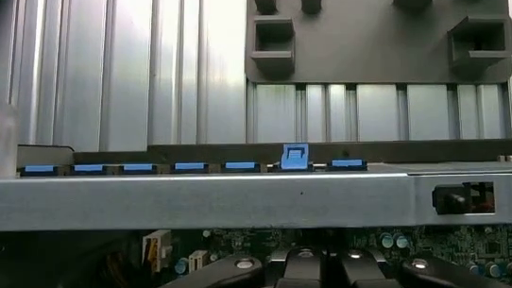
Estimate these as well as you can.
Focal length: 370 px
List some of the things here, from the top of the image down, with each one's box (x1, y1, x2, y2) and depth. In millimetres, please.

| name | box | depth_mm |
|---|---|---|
| gray plastic block | [250, 16, 295, 80] | 261 |
| blue plastic clip | [280, 144, 309, 171] | 156 |
| blue plastic clip | [328, 159, 367, 171] | 142 |
| blue plastic clip | [223, 161, 260, 172] | 144 |
| blue plastic clip | [174, 162, 207, 171] | 146 |
| blue plastic clip | [122, 163, 154, 172] | 147 |
| blue plastic clip | [73, 164, 104, 174] | 147 |
| blue plastic clip | [23, 165, 56, 175] | 146 |
| white connector | [143, 229, 172, 273] | 246 |
| white connector | [188, 250, 209, 273] | 256 |

